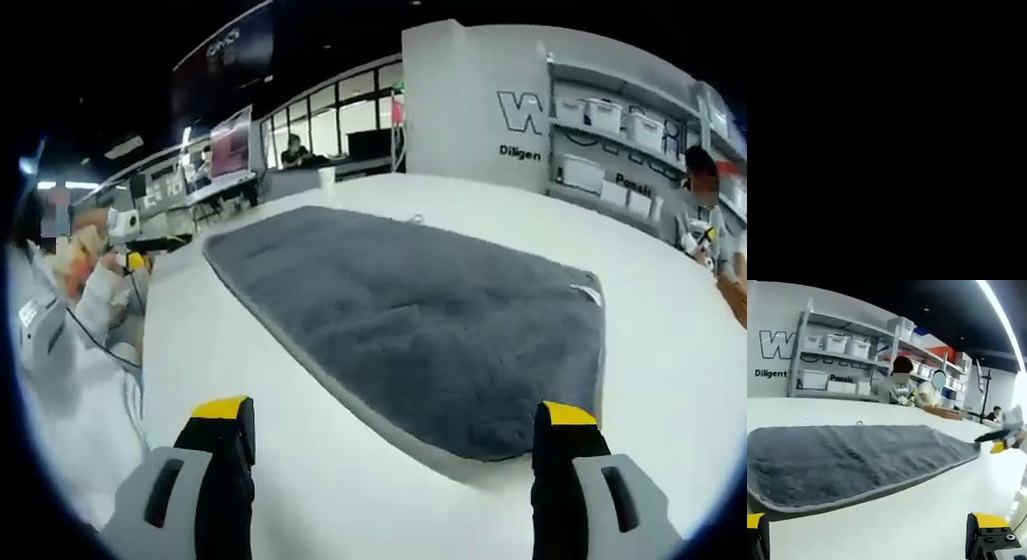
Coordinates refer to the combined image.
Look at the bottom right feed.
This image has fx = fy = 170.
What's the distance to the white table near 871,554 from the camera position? Estimated at 12.4 centimeters.
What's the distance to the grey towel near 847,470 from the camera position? Estimated at 26.4 centimeters.
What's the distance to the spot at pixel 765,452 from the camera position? Estimated at 25.2 centimeters.
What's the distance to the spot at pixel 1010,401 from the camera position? Estimated at 479.1 centimeters.
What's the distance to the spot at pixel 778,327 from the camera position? Estimated at 197.5 centimeters.
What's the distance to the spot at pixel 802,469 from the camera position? Estimated at 23.2 centimeters.
